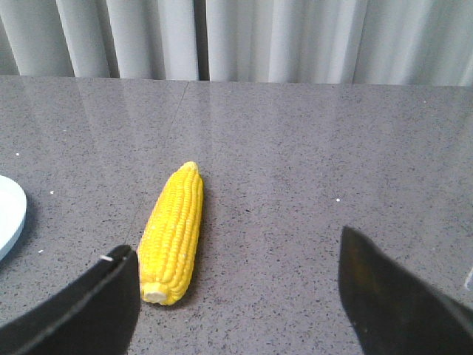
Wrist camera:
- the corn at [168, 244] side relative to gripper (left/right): left
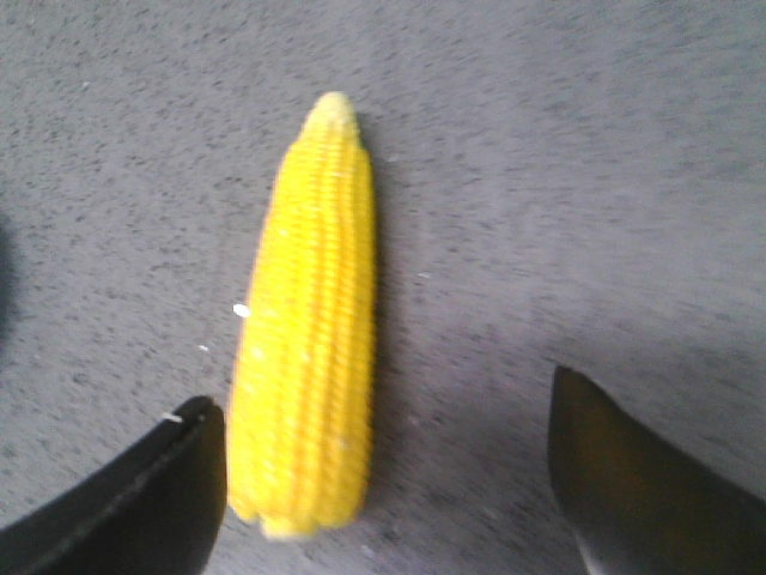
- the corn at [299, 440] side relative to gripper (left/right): left
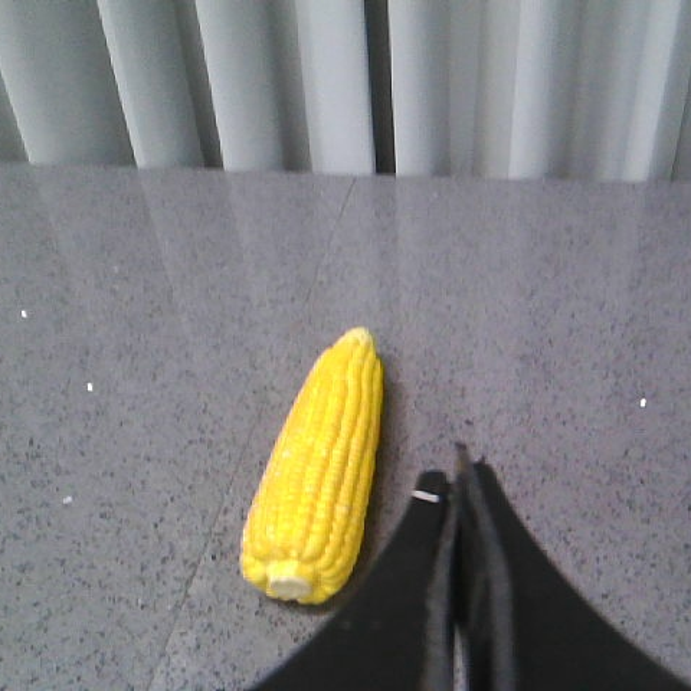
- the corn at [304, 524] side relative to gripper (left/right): left
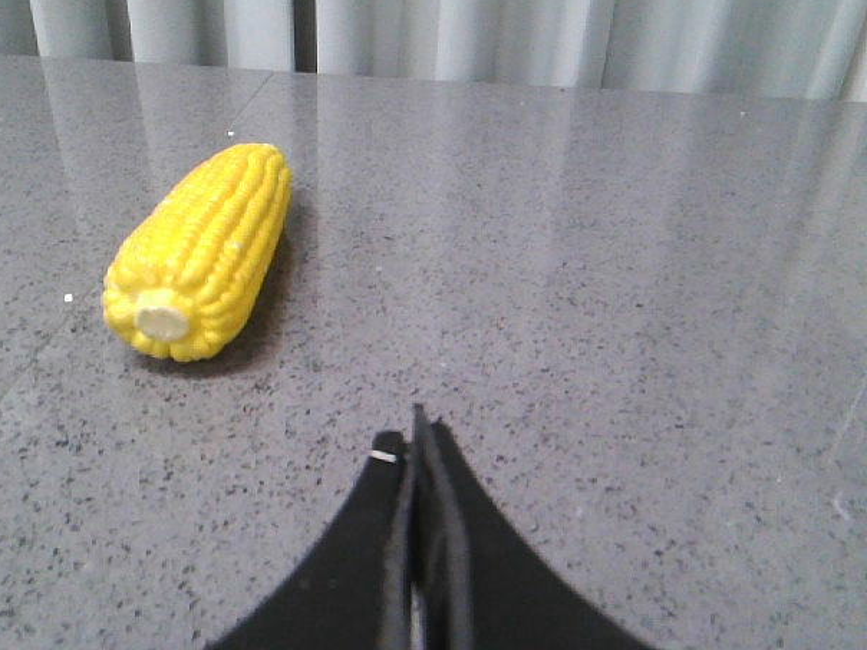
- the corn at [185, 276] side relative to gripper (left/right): left
